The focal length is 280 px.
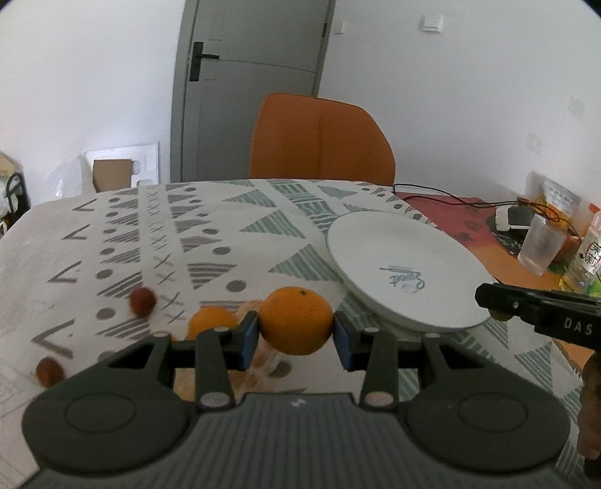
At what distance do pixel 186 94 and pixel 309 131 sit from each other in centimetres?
98.2

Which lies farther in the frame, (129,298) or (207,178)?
(207,178)

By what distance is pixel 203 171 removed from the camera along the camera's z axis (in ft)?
5.176

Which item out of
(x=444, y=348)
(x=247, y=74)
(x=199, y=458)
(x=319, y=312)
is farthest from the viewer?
(x=247, y=74)

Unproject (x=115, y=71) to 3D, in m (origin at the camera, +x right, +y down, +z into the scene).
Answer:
(-0.973, -0.956, 1.013)

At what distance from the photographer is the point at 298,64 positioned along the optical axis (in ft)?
4.700

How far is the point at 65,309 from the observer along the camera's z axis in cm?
18.1

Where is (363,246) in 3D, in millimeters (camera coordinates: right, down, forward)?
(76, -6, 324)

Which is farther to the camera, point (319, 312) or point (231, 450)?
point (319, 312)

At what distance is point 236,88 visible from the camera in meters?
1.381

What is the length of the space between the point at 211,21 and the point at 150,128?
0.698 metres

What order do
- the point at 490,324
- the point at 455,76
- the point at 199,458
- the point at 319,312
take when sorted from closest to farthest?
the point at 199,458, the point at 319,312, the point at 490,324, the point at 455,76

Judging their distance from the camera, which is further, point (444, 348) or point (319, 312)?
point (319, 312)

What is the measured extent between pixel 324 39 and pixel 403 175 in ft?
3.500

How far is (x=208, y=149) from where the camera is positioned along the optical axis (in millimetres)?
1517

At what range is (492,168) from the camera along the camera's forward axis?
0.734 metres

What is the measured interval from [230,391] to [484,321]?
0.793 ft

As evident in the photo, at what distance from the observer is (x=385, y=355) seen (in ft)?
0.272

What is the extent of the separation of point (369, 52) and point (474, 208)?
1.023 m

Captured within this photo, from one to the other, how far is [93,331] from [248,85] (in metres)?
1.597

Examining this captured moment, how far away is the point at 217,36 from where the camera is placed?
114.6 centimetres

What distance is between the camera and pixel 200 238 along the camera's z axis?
30.2 centimetres

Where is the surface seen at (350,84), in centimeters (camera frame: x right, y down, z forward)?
(28.3, -91.0, 131.2)
